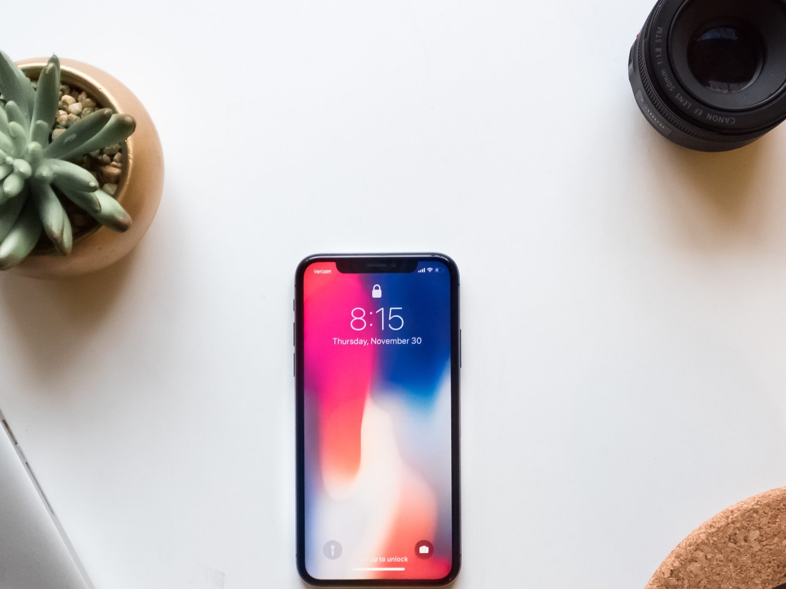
Tell me the distance from the viewpoint to the green succulent leaf at x=46, y=101.
(A) 35 cm
(B) 14 cm
(C) 56 cm
(D) 22 cm
(A)
Hey, how wide's the lens glass element at x=726, y=55?
(A) 4 cm
(B) 3 cm
(C) 6 cm
(B)
Tell me how long the dark phone frame at x=456, y=378 is, end to end.
(A) 22 cm
(B) 14 cm
(B)
I need the width of the dark phone frame at x=456, y=378.
(A) 7 cm
(B) 27 cm
(C) 14 cm
(A)
How much jaw opening does the smartphone at x=376, y=419 require?
(A) 15 cm
(B) 10 cm
(C) 7 cm
(C)
What's the z-distance of the lens glass element at x=726, y=55 from the camera?
(A) 84 cm
(B) 19 cm
(C) 40 cm
(D) 176 cm
(C)
